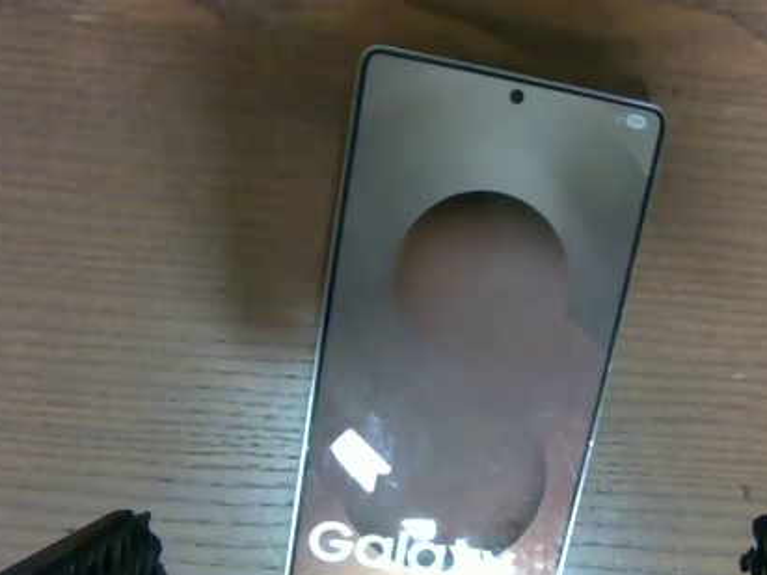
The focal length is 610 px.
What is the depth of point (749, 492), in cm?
18.6
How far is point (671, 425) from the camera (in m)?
0.178
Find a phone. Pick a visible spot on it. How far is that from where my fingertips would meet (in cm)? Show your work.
Where the fingertips would meet: at (462, 549), depth ≈ 9.5 cm
Phone: at (503, 160), depth ≈ 14.9 cm
Forward = object depth − fingertip depth = 14.9 − 9.5 = 5.4 cm
Right of the fingertips ≈ 1.0 cm
Down from the fingertips ≈ -7.7 cm
Straight-line distance = √(forward² + right² + down²) = √(5.4² + 1.0² + (-7.7)²) = 9.5 cm
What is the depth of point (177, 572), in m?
0.171
